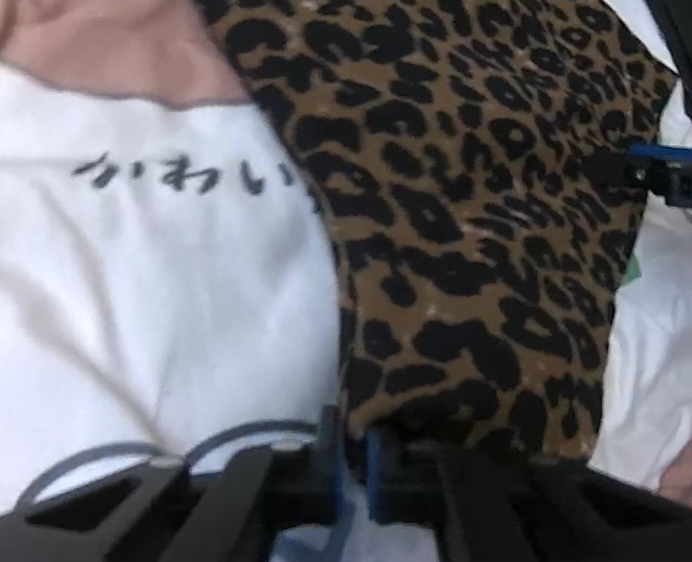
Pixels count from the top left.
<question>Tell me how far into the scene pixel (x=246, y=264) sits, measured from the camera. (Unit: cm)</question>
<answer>around 19.0 centimeters</answer>
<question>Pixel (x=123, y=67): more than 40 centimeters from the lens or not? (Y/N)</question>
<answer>N</answer>
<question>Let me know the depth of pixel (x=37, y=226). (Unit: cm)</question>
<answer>around 17.2 centimeters</answer>
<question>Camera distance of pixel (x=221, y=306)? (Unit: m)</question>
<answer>around 0.186 meters</answer>
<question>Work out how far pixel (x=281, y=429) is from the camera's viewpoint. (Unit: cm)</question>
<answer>around 18.0 centimeters</answer>
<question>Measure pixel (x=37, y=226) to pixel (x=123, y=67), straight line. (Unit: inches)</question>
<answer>around 3.0 inches</answer>
